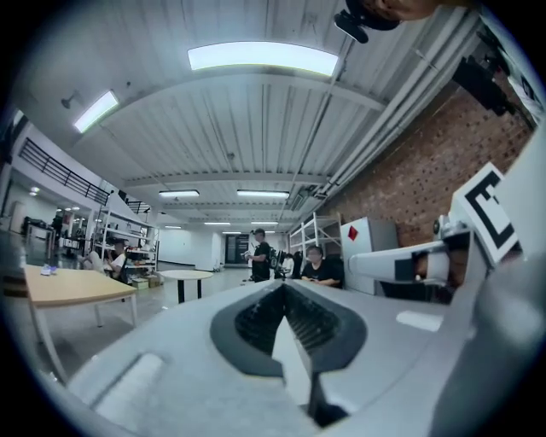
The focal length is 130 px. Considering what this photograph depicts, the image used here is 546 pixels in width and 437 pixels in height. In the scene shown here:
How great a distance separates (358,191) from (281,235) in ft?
12.456

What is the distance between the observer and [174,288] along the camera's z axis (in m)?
2.616

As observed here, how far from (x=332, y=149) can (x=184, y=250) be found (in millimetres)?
5658

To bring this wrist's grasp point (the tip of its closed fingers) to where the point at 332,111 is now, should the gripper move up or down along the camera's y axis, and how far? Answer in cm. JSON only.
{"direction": "up", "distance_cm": 135.7}

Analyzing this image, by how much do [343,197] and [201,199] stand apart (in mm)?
3905

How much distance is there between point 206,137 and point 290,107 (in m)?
1.253

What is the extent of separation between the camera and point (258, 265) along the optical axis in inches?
83.24

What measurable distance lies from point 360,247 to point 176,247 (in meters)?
5.816

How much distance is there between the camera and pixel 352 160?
5.601ft

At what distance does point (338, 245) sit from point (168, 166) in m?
3.927

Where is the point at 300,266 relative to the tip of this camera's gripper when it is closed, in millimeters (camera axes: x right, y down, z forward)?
(558, 1100, 2736)

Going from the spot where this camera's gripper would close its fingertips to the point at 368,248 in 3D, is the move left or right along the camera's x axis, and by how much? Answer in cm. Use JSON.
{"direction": "right", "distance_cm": 91.3}

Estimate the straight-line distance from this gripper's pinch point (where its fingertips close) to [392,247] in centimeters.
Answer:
165.0

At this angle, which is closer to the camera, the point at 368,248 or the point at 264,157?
the point at 368,248

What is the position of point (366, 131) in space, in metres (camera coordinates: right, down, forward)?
(1.307, -1.253, 1.431)

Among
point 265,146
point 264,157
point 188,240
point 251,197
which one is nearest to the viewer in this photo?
point 265,146

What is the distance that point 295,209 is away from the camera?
3.837 meters

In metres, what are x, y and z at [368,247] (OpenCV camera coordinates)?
(0.917, 0.309, 1.110)

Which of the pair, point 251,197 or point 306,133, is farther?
point 251,197

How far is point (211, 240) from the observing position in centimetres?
461.1

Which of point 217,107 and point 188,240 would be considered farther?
point 188,240

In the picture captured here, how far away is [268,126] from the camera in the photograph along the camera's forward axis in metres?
1.519

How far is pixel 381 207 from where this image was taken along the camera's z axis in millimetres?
1493

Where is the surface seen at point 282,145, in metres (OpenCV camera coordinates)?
(0.101, -1.127, 1.864)

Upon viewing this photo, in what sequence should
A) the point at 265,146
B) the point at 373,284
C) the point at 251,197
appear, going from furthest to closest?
the point at 251,197 > the point at 265,146 > the point at 373,284

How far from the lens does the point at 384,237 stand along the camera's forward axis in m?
1.130

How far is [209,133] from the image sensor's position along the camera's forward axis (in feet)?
5.008
